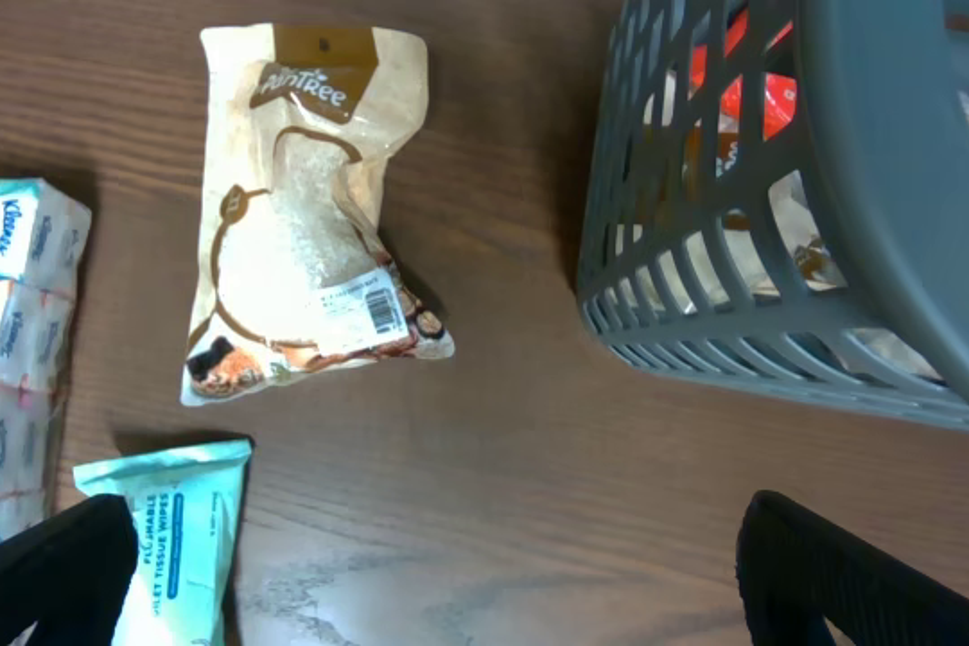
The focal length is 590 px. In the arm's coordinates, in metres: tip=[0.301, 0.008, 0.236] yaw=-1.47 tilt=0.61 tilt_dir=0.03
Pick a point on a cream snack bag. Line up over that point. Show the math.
Cream snack bag: pixel (307, 307)
Where the gripper would land: (383, 446)
Gap right in the image ≈ -0.043 m
Gap up in the image ≈ 0.076 m
Image right, in the arm's axes = (cos(yaw), sin(yaw)) = (cos(-1.47), sin(-1.47)) = (0.101, -0.995)
Image up, in the arm's axes = (-sin(yaw), cos(yaw)) = (0.995, 0.101)
Move = gap right · image right + gap up · image up = -0.043 · (0.101, -0.995) + 0.076 · (0.995, 0.101) = (0.071, 0.050) m
Target = tip + move = (0.301, 0.008) + (0.071, 0.050) = (0.372, 0.058) m
Length of the move = √(0.071² + 0.050²) = 0.087 m
Lined up before moving (within 0.02 m)? 0.087 ≥ 0.02, so no
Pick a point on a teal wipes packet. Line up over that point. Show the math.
Teal wipes packet: pixel (180, 483)
Where the gripper would land: (383, 446)
Gap right in the image ≈ -0.105 m
Gap up in the image ≈ -0.018 m
Image right, in the arm's axes = (cos(yaw), sin(yaw)) = (cos(-1.47), sin(-1.47)) = (0.101, -0.995)
Image up, in the arm's axes = (-sin(yaw), cos(yaw)) = (0.995, 0.101)
Move = gap right · image right + gap up · image up = -0.105 · (0.101, -0.995) + (-0.018) · (0.995, 0.101) = (-0.029, 0.103) m
Target = tip + move = (0.301, 0.008) + (-0.029, 0.103) = (0.272, 0.111) m
Length of the move = √((-0.029)² + 0.103²) = 0.107 m
Lined up before moving (within 0.02 m)? 0.107 ≥ 0.02, so no
